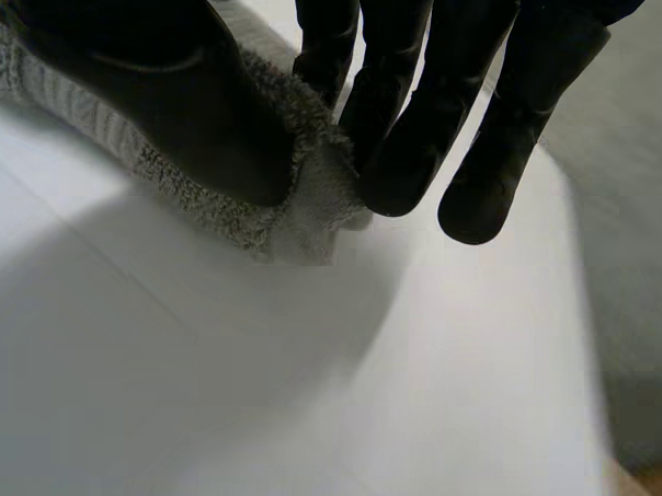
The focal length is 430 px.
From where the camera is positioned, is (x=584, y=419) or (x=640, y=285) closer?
(x=584, y=419)

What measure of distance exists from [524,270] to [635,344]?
0.476m

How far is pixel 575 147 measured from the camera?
0.554m

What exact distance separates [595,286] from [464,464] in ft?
1.833

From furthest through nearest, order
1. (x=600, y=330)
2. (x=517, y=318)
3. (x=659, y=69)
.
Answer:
(x=600, y=330)
(x=659, y=69)
(x=517, y=318)

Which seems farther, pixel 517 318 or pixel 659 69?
pixel 659 69

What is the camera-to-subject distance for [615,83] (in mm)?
505

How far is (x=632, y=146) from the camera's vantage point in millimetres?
524

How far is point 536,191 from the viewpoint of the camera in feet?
1.371

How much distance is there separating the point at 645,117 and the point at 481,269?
41.4 centimetres

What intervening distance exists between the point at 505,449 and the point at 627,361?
573 mm

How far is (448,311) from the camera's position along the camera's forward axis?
212mm

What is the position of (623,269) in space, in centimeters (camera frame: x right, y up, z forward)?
(41.2, -3.1, 60.0)

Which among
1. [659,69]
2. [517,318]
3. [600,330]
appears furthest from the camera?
[600,330]

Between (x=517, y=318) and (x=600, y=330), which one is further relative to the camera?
(x=600, y=330)

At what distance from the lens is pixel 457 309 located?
21.8cm

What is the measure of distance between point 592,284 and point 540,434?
482 millimetres

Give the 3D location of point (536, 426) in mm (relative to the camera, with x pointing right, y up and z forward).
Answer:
(109, -95, 226)

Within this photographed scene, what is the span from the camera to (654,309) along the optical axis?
594mm

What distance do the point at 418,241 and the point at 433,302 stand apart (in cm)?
3.5

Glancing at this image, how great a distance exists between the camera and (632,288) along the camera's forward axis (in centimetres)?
60.6

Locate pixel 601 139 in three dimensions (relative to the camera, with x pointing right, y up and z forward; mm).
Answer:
(343, 138, 539)

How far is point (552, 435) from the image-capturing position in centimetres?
23.3
